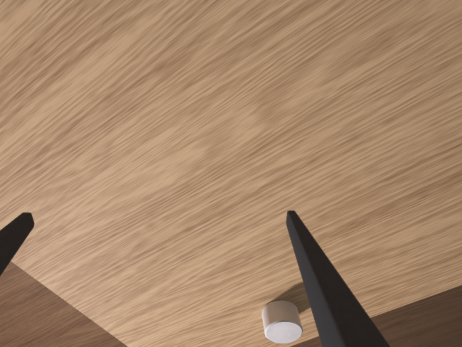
I'm teleoperating. How do I nudge the gripper in its own frame to get to the spot at pixel (138,244)?

48 millimeters left, then 136 millimeters down, then 135 millimeters forward

You're looking through the wrist camera. How would you move to aim straight at the cylinder near (281,321)?

88 millimeters right, then 212 millimeters down

Measured only along the gripper's pointing direction, how far away from the fingertips is the cylinder near (281,321)?

115 millimeters

